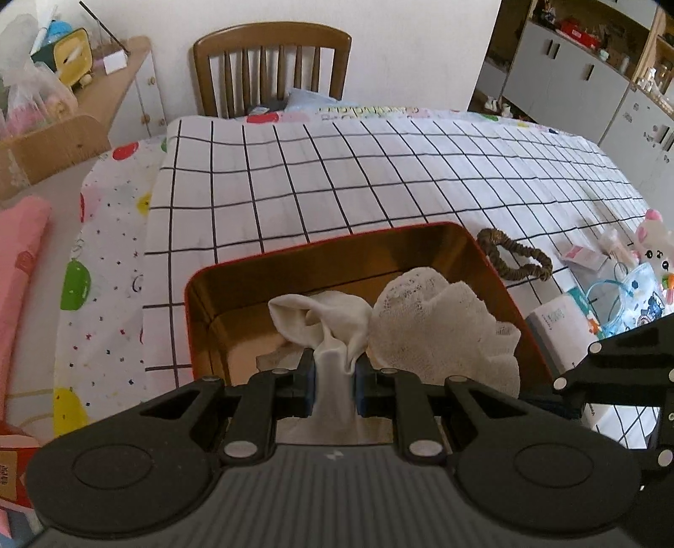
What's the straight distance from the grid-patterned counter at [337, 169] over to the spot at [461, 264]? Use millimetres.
approx. 172 millimetres
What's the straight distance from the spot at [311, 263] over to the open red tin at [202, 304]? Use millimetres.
approx. 71 millimetres
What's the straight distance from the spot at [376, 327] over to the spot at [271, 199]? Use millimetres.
approx. 185 millimetres
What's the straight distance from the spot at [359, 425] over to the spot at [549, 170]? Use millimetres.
approx. 486 millimetres
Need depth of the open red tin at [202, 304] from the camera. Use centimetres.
approx. 18 centimetres
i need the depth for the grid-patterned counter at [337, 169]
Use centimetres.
approx. 32 centimetres
